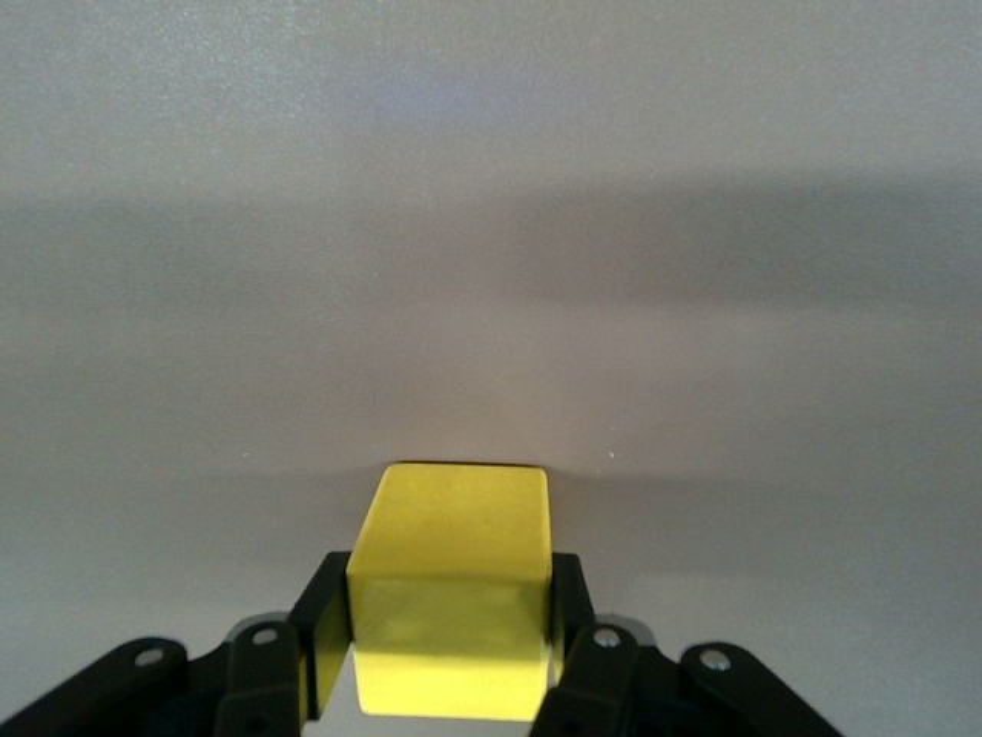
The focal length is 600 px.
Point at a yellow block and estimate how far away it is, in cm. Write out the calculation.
Position in the image: (451, 556)
Opposite edges: (348, 587), (546, 594)
Size in pixels = √((546 − 348)² + (594 − 587)²) = 198 px
Physical size ≈ 4.6 cm
Depth = focal length × physical size / size in pixels = 600 × 4.6 / 198 = 13.9 cm
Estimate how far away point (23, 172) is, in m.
0.160
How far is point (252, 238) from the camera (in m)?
0.163
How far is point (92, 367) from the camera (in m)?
0.182
